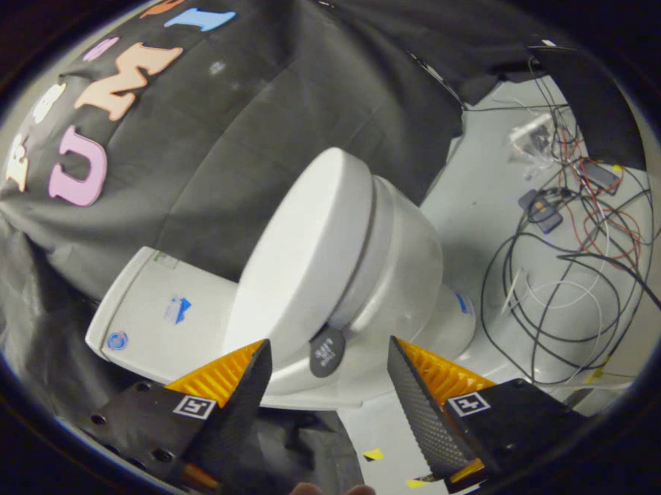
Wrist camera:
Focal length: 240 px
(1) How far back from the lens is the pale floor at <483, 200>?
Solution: Roughly 0.582 metres.
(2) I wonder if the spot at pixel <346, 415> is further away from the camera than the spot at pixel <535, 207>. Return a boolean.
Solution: True
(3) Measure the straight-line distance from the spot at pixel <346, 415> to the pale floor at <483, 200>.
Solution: Roughly 0.822 metres.
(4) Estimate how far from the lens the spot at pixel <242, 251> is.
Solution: Roughly 0.748 metres.
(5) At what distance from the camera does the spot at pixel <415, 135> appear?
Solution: Roughly 0.723 metres.
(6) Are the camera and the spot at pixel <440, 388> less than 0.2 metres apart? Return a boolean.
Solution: True
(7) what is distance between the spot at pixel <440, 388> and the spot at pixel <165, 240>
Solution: Roughly 0.825 metres.
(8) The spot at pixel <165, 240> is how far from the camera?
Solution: Roughly 0.658 metres.
